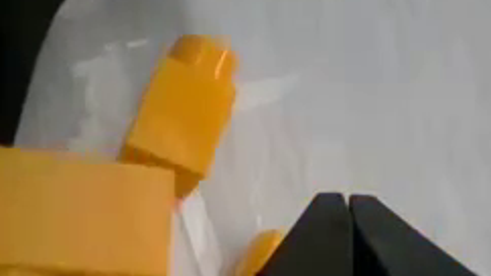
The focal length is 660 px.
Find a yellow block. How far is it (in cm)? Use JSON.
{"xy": [179, 126], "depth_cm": 23.5}
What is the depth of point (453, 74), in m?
0.327
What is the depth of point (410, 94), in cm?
31.5
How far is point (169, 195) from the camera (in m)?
0.227
